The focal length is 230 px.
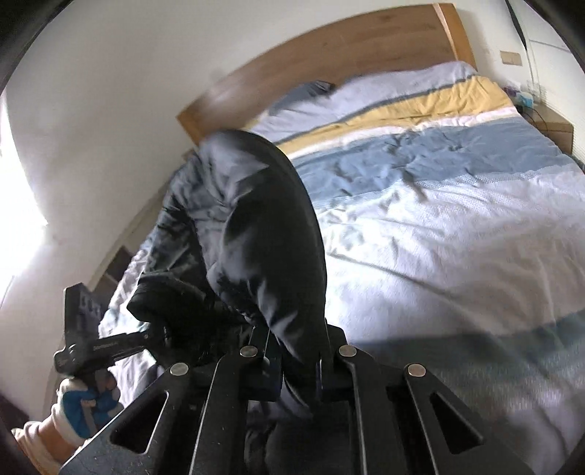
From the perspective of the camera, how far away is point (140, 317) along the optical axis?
196mm

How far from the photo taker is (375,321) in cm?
26.8

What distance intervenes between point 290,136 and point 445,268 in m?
0.87

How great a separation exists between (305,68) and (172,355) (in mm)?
1279

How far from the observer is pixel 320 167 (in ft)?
2.06

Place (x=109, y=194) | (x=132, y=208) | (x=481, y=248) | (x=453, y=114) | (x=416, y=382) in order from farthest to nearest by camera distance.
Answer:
(x=132, y=208) > (x=109, y=194) > (x=453, y=114) > (x=481, y=248) > (x=416, y=382)

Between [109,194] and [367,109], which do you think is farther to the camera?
[109,194]

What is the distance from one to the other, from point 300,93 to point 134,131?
4.091ft

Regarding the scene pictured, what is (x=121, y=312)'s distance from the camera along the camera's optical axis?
2.095 feet

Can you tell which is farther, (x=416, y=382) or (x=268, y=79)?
(x=268, y=79)

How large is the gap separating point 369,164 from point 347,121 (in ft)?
1.22

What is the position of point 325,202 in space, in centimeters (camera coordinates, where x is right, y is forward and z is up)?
(6.3, 50.0, 10.7)

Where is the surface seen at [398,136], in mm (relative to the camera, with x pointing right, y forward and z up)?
(310, 582, 350)

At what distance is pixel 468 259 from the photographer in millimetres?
246

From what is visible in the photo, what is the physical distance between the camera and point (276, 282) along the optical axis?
89mm

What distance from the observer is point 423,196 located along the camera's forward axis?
0.37m

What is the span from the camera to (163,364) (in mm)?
174
